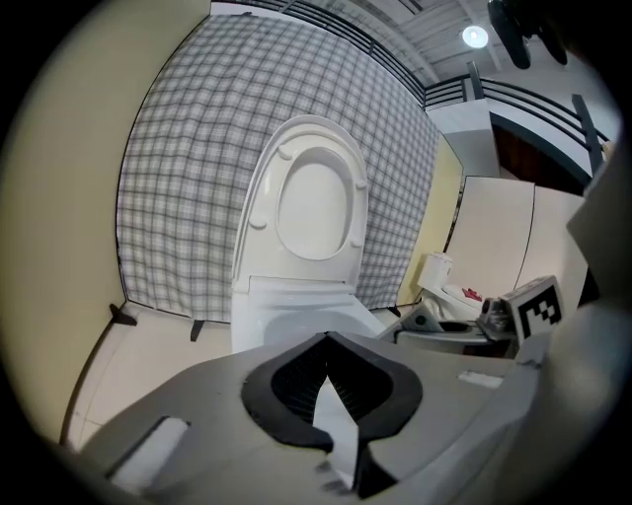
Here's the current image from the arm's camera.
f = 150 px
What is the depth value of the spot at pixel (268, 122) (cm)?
47.6 cm
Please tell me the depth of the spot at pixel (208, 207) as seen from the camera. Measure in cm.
50.9 cm
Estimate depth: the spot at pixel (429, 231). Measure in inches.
45.8 in
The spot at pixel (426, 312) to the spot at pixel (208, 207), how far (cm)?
71.9 cm
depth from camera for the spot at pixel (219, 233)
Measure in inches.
21.6 in
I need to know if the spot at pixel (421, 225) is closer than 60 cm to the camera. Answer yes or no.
no
